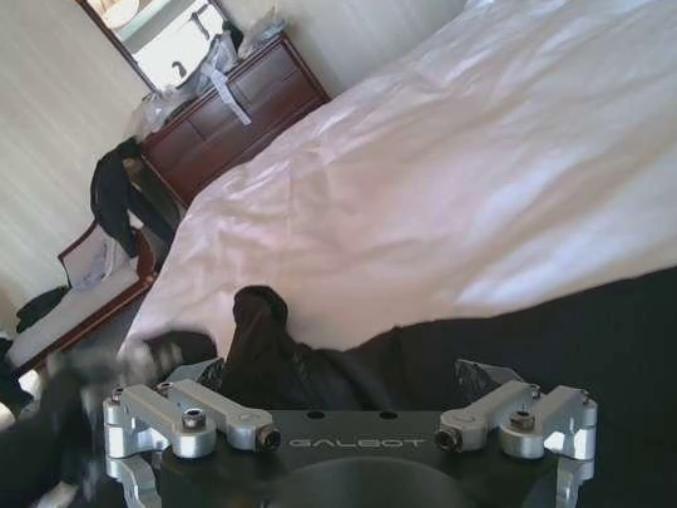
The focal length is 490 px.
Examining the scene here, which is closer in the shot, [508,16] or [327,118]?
[508,16]

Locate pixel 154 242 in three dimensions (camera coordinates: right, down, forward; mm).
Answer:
(-1144, -70, 3014)

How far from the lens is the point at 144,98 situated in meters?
3.070

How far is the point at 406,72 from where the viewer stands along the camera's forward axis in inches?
50.49

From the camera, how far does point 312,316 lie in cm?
55.8

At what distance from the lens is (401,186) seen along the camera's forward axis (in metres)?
0.673

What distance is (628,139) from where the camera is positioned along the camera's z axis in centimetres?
45.3

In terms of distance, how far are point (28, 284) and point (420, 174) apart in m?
4.071

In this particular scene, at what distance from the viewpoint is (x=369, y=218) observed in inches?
26.07

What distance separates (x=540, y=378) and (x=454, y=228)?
0.780 feet

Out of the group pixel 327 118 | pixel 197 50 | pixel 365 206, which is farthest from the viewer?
pixel 197 50

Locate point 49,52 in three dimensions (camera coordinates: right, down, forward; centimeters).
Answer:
(-191.8, -134.2, 315.8)

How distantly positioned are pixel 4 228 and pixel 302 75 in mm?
2579

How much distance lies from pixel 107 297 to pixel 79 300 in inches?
9.82

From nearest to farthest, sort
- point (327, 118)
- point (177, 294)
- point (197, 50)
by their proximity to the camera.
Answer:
point (177, 294), point (327, 118), point (197, 50)

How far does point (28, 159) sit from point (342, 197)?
350.8cm

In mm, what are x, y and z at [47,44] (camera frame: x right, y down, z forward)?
(-1924, -1385, 3139)

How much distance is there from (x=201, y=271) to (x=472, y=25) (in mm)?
933

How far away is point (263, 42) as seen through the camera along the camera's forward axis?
2.829 metres

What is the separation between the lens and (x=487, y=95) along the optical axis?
755 mm

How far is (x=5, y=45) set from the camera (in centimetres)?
311.8

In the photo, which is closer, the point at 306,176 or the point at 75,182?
the point at 306,176

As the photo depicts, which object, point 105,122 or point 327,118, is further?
point 105,122
